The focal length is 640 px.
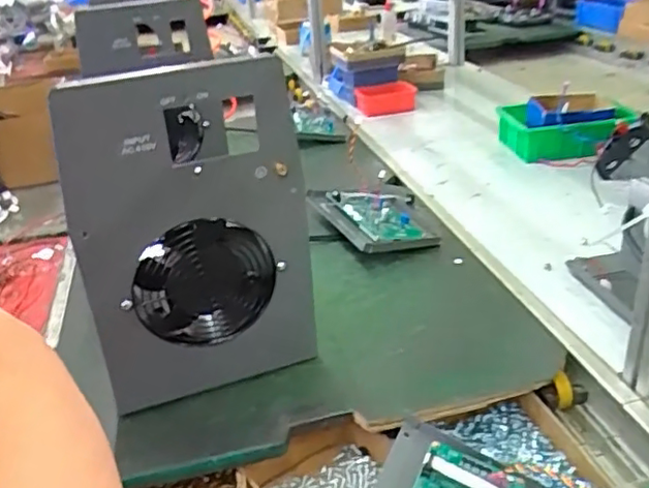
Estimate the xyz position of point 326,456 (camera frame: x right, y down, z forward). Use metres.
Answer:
(0.002, 0.245, 0.739)

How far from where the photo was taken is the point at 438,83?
1808mm

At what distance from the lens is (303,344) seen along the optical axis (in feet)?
2.469

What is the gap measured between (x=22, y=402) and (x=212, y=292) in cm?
45.4

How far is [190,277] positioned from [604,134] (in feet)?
3.091

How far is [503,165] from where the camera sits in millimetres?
1329

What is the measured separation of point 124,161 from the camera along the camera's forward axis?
58.5cm

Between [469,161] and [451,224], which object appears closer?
[451,224]

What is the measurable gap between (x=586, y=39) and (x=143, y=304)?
2131mm

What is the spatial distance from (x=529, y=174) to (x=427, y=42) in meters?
0.794

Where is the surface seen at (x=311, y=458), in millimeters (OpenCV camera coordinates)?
(-15, 246, 735)

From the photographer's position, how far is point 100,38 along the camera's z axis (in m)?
1.053

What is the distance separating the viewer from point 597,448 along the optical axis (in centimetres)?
71.0

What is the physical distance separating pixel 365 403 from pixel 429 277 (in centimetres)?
28.3

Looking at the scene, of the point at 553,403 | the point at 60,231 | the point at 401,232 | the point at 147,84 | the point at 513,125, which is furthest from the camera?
the point at 513,125

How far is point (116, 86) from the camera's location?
1.737 ft

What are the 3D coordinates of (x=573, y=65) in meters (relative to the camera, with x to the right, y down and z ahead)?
(0.850, -0.610, 2.188)

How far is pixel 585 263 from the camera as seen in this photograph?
0.922 metres

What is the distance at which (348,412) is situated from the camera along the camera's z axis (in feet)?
2.299

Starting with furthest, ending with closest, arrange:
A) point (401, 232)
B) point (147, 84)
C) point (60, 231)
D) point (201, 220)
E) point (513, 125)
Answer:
point (513, 125) > point (60, 231) > point (401, 232) > point (201, 220) > point (147, 84)

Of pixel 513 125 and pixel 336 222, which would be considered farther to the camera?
pixel 513 125

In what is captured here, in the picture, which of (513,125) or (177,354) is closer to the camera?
(177,354)

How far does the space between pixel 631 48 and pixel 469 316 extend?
1834 millimetres
